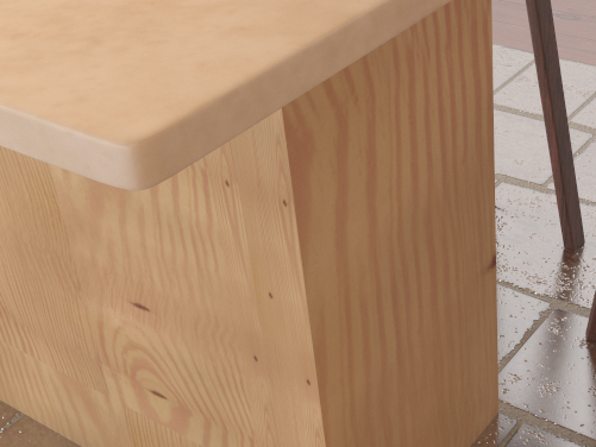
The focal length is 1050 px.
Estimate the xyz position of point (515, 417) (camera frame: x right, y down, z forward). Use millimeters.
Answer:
(456, 407, 2202)

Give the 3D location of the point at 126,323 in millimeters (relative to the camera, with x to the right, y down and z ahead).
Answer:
(-300, 176, 1913)

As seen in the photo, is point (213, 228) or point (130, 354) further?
point (130, 354)

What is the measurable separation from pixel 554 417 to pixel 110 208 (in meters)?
1.04

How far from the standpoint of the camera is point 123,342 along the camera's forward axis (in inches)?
77.0

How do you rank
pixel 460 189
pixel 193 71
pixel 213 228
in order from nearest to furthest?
pixel 193 71, pixel 213 228, pixel 460 189

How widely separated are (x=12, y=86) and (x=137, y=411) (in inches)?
52.6

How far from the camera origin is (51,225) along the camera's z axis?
1.91 metres

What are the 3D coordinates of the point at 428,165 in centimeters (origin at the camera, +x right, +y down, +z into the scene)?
(21, -9, 171)

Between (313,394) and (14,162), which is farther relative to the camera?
(14,162)

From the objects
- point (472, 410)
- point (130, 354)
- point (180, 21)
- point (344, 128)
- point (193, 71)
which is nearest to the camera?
point (193, 71)

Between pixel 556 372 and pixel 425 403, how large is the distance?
0.49 metres

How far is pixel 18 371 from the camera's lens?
7.59 feet

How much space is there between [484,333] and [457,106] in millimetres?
536

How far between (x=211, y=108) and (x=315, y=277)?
0.81 meters

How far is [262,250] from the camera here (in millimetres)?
1549

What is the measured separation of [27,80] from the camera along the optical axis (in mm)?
807

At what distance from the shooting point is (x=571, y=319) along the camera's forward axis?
2.44 metres

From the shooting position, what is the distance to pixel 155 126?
722 mm

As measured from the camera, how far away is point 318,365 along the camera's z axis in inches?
63.4

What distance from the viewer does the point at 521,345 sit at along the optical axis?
2.39 m

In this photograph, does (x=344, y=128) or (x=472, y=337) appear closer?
(x=344, y=128)

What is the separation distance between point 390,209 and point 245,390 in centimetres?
39
